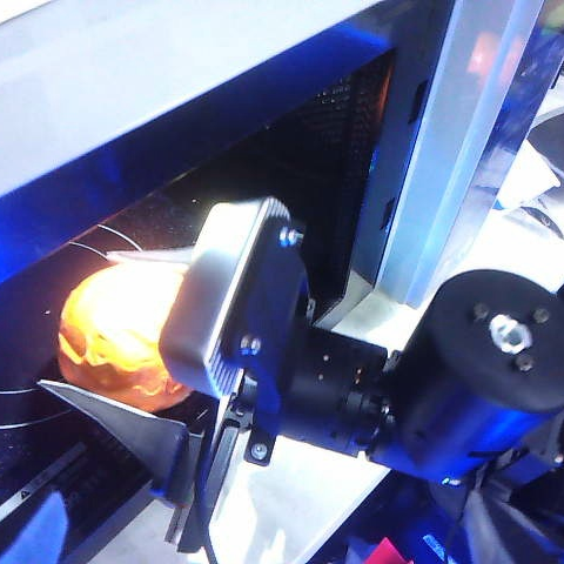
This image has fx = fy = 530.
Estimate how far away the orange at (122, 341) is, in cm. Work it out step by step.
Real span ≈ 7.0 cm
Endpoints: (119, 261), (125, 403)
Span in the image = √((125 − 119)² + (403 − 261)²) = 142 px
Depth = focal length × real span / span in the image = 530 × 7.0 / 142 = 26.1 cm
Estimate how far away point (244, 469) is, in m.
0.34
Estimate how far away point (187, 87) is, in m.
0.14
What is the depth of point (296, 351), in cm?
24.1
